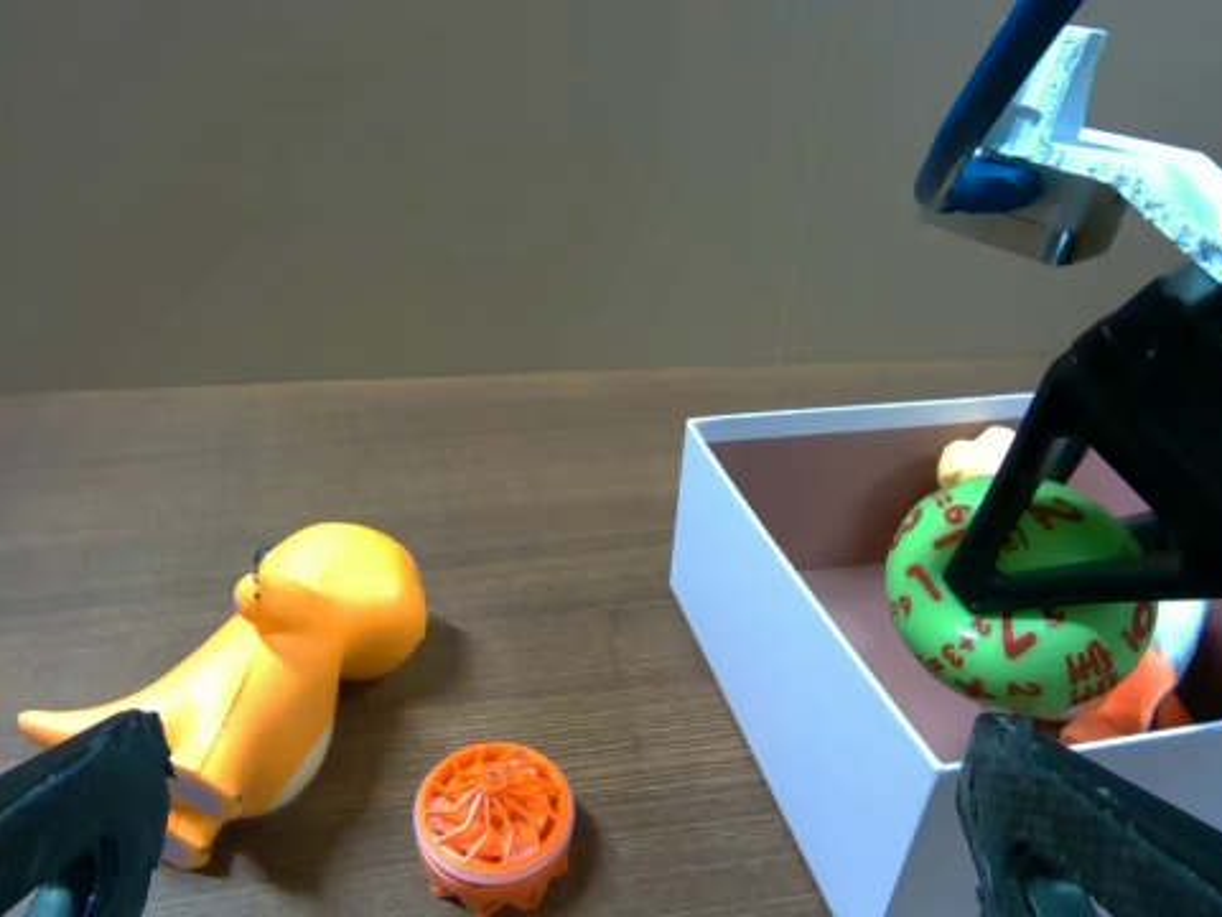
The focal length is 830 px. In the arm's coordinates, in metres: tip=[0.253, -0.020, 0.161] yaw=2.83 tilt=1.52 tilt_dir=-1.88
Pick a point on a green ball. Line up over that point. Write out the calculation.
Green ball: at (1034, 661)
Spot straight below the gripper: below the picture
Offset right in the picture ≈ 0.136 m
Offset up in the picture ≈ 0.111 m
Picture right, in the arm's axes = (cos(yaw), sin(yaw)) = (cos(2.83), sin(2.83)) = (-0.952, 0.307)
Picture up, in the arm's axes = (-sin(yaw), cos(yaw)) = (-0.307, -0.952)
Move = offset right × picture right + offset up × picture up = 0.136 × (-0.952, 0.307) + 0.111 × (-0.307, -0.952) = (-0.164, -0.064) m
New position = tip + move = (0.253, -0.020) + (-0.164, -0.064) = (0.089, -0.084) m
Length of the move = √((-0.164)² + (-0.064)²) = 0.176 m
Lined up already (within 0.02 m)? 0.176 ≥ 0.02, so no
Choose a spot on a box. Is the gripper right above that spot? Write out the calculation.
Box: at (803, 480)
Spot straight below the gripper: below the picture
Offset right in the picture ≈ 0.112 m
Offset up in the picture ≈ 0.269 m
Picture right, in the arm's axes = (cos(yaw), sin(yaw)) = (cos(2.83), sin(2.83)) = (-0.952, 0.307)
Picture up, in the arm's axes = (-sin(yaw), cos(yaw)) = (-0.307, -0.952)
Move = offset right × picture right + offset up × picture up = 0.112 × (-0.952, 0.307) + 0.269 × (-0.307, -0.952) = (-0.189, -0.222) m
New position = tip + move = (0.253, -0.020) + (-0.189, -0.222) = (0.064, -0.242) m
Length of the move = √((-0.189)² + (-0.222)²) = 0.292 m
Lined up (within 0.02 m)? 0.292 ≥ 0.02, so no
